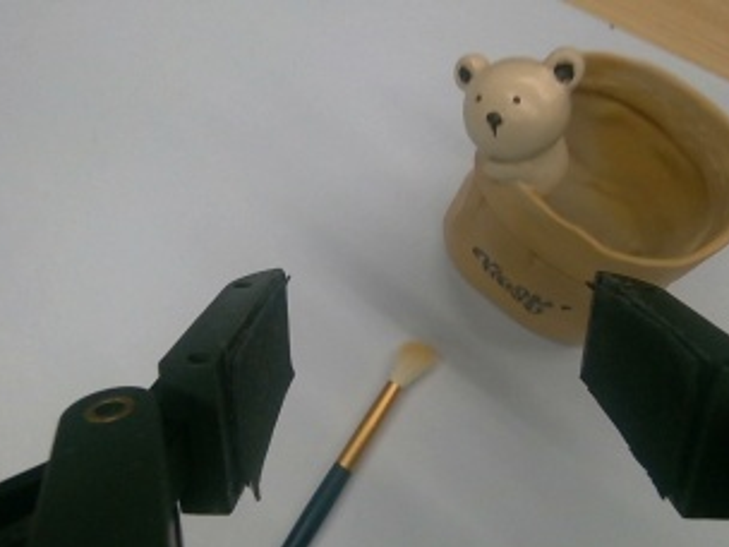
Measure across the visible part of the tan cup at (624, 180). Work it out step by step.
Actual size ~ 9.2 cm
Edges: (501, 307), (704, 100)
Size in pixels = sqrt((704 - 501)**2 + (307 - 100)**2) = 290 px
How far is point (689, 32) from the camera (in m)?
0.299
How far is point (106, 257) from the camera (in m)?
0.225
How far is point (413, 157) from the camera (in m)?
0.244
